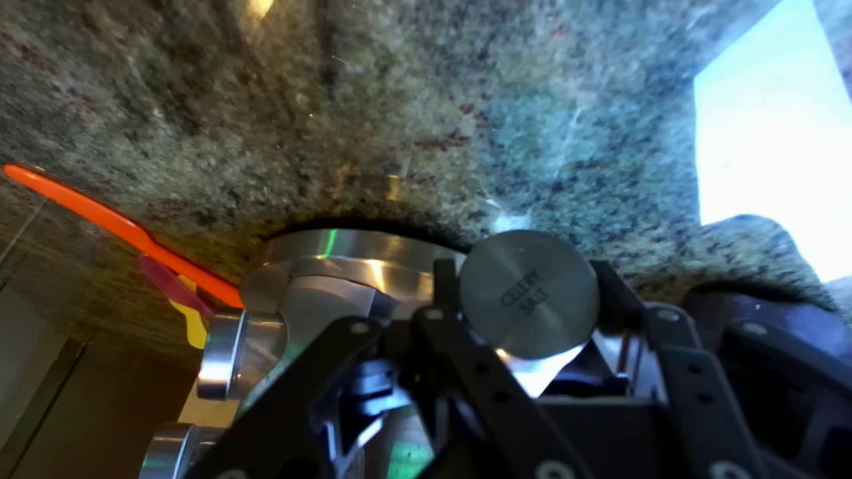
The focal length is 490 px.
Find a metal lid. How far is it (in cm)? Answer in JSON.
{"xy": [528, 280], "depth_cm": 15.1}
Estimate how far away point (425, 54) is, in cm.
15.6
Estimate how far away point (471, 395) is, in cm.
8.8
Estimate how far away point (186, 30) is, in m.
0.17
